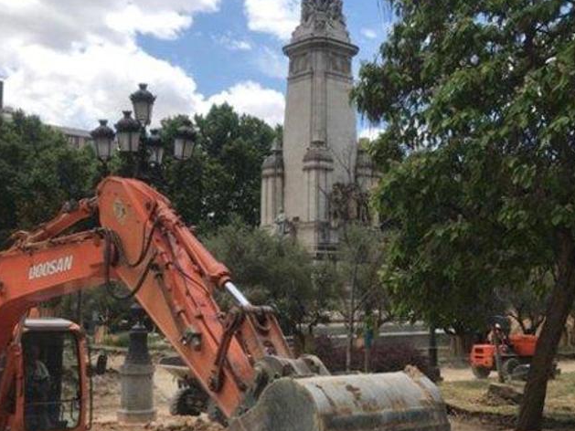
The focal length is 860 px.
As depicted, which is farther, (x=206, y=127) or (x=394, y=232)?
(x=206, y=127)

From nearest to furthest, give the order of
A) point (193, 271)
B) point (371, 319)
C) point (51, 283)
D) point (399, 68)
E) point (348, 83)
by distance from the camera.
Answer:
point (193, 271), point (51, 283), point (399, 68), point (371, 319), point (348, 83)

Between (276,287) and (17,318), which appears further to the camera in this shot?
(276,287)

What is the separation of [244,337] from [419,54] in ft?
26.8

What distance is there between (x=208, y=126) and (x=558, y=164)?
55.3 metres

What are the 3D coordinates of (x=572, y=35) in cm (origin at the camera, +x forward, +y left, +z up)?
(1169, -391, 248)

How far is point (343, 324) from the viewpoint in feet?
116

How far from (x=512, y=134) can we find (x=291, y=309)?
18.7 m

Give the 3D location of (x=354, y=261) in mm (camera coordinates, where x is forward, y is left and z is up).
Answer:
(24209, -1876, -1297)

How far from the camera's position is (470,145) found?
11.1 m

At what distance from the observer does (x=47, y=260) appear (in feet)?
28.4

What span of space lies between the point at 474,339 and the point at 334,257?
7.78 metres

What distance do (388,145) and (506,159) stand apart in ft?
11.1

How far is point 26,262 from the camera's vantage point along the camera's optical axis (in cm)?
896

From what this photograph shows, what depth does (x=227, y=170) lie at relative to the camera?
6381 cm

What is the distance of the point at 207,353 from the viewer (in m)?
6.13

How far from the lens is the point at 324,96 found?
1650 inches

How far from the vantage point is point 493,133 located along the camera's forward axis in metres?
10.6

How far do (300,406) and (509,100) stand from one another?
7303 millimetres

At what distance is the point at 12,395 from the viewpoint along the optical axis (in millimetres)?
9590

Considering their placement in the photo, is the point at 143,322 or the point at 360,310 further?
the point at 360,310

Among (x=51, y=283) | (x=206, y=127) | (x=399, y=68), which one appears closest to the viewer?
(x=51, y=283)

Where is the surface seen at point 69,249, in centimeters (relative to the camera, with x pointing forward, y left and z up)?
(832, 207, -33)
